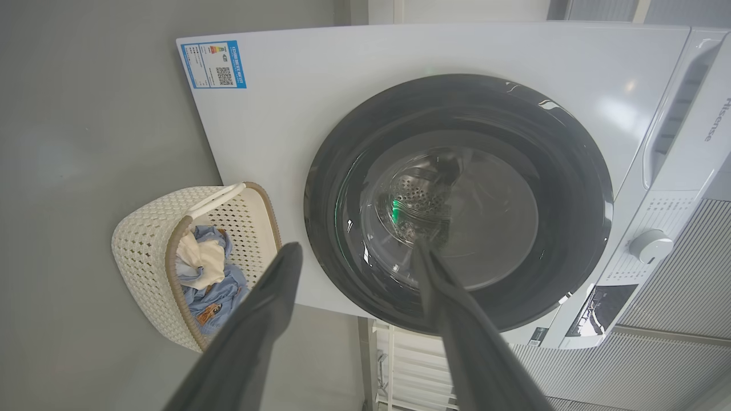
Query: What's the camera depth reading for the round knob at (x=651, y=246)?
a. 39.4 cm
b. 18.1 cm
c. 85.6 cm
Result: a. 39.4 cm
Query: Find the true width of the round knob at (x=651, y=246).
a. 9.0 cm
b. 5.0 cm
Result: b. 5.0 cm
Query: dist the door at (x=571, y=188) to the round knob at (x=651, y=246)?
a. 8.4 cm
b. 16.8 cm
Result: b. 16.8 cm
